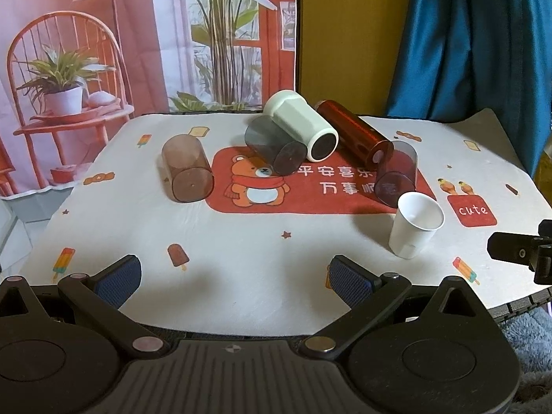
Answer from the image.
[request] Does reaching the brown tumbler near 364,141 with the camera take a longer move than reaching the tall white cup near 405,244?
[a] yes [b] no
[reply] [a]
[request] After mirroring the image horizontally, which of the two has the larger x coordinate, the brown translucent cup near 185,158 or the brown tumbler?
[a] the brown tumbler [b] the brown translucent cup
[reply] [b]
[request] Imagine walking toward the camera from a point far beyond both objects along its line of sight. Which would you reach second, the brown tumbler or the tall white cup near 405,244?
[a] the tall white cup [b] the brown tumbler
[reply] [a]
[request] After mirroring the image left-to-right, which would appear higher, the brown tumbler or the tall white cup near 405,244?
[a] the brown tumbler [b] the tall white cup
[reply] [a]
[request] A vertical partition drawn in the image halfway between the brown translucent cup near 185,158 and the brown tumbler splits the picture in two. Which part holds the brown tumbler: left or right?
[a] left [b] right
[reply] [b]
